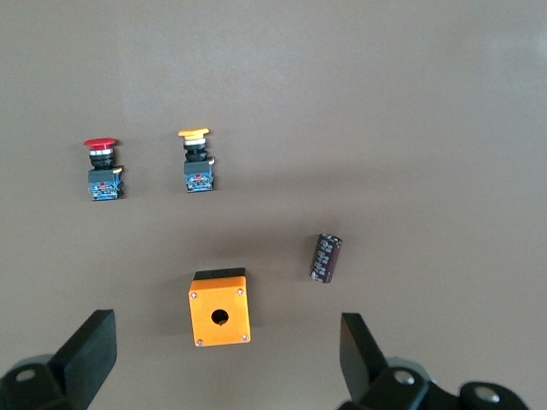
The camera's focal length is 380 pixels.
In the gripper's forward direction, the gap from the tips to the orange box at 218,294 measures 30.7 centimetres.
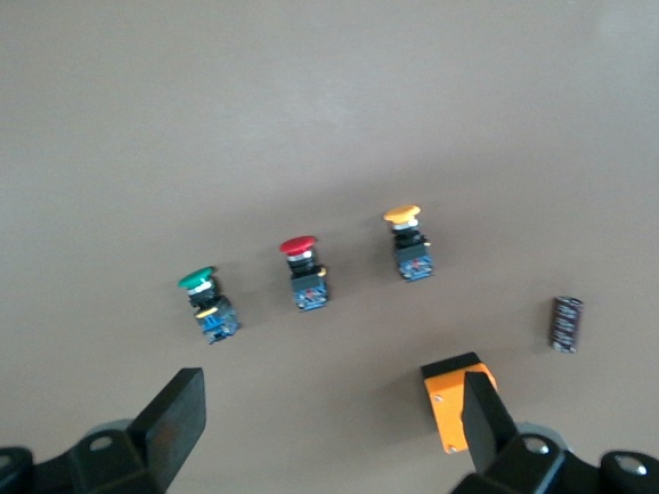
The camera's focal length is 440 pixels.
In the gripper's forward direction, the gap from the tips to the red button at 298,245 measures 31.6 centimetres.
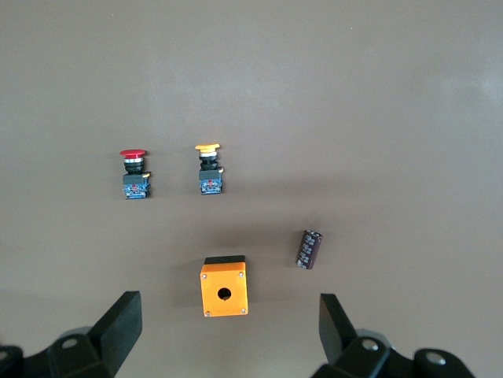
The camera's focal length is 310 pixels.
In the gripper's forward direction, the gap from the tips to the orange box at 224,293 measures 32.7 centimetres.
